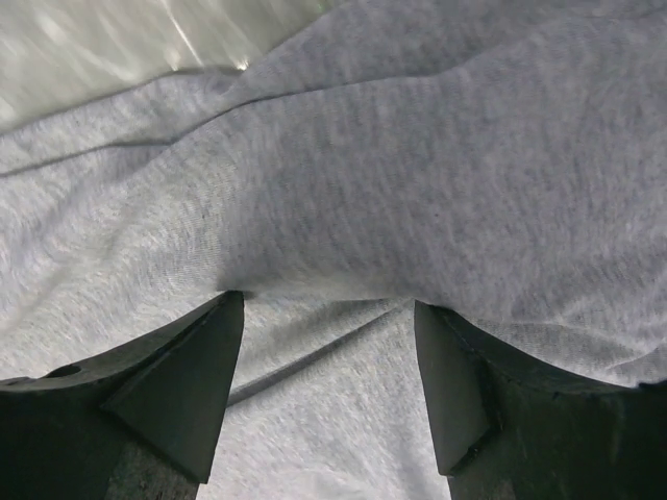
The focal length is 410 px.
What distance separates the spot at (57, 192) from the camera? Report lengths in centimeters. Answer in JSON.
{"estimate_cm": 13.1}
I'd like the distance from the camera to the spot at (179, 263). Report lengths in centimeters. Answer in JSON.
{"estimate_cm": 13.6}
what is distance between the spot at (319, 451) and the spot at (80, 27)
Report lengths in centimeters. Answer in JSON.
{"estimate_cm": 18.6}
